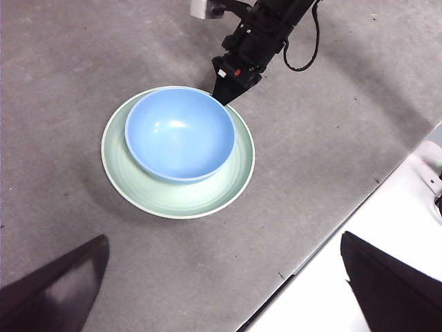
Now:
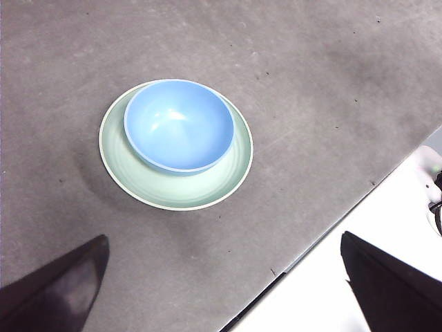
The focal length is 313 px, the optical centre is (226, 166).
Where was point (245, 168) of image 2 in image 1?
[248, 172]
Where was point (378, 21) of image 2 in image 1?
[374, 19]
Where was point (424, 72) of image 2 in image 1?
[423, 67]
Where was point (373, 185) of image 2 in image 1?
[377, 183]
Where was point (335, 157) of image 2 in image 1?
[338, 156]
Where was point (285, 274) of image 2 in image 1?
[294, 276]
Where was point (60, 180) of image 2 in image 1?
[65, 194]
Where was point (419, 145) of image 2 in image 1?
[422, 140]
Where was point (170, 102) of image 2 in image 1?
[170, 111]
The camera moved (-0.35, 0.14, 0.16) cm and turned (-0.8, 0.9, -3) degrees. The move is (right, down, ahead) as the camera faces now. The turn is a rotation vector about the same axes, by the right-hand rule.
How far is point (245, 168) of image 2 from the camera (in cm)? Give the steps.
In image 1: (248, 172)
Lens distortion: small
Without the rotation = (248, 172) rotated by (0.8, -0.9, 3) degrees = (243, 169)
Parallax in x = 243 - 245 = -2 px, too small to triangulate
Estimated depth: about 42.7 cm
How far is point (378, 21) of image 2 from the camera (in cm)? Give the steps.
In image 1: (374, 19)
Lens distortion: small
Without the rotation = (374, 19) rotated by (0.8, -0.9, 3) degrees = (377, 23)
Parallax in y = 23 - 21 = 2 px, too small to triangulate
Estimated depth: about 68.9 cm
